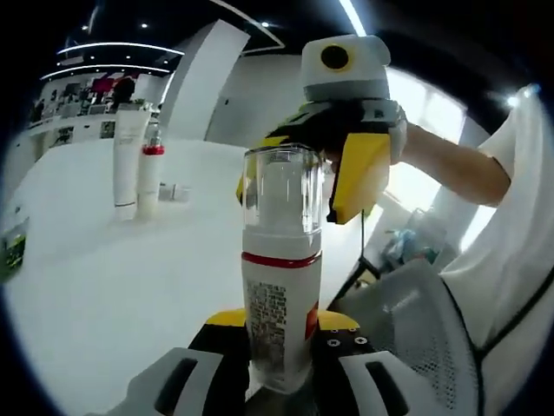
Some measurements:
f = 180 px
Q1. Roughly how far is the red collar near (153, 150) from point (405, 289) in the actual scene? (in cm) Round it.
A1. ~44 cm

Q2. How far does the red collar near (153, 150) lie from the point of view of this shot? (in cm) Round it.
A2. ~24 cm

Q3. need distance the white bottle near (279, 304) to point (291, 342)
(in cm) Round it.
A3. ~2 cm

Q4. For the white bottle near (279, 304) and point (330, 102), whose distance to the camera is larger?
A4. point (330, 102)

Q5. how far is point (250, 115) from point (330, 102) in real life
(in cm) Round it.
A5. ~309 cm

